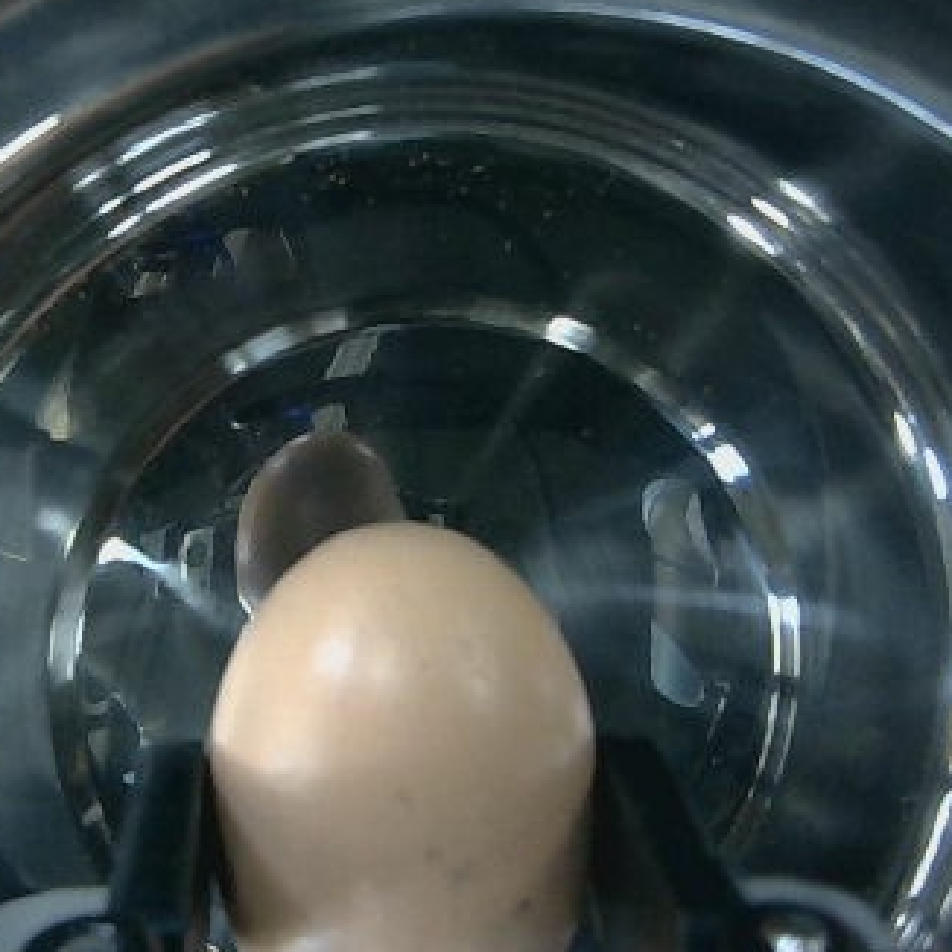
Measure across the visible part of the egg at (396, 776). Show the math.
True size: about 4.5 cm
Endpoints: (211, 776), (591, 776)
Size in the image = 591 - 211 = 380 px
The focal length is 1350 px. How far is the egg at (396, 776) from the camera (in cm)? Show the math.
Depth = focal length * true size / size in the image = 1350 * 4.5 / 380 = 16.0 cm
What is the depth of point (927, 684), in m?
0.24
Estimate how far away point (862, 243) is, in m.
0.22
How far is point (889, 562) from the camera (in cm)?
24.2
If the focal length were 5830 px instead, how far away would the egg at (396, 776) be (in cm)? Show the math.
Depth = focal length * true size / size in the image = 5830 * 4.5 / 380 = 69.0 cm
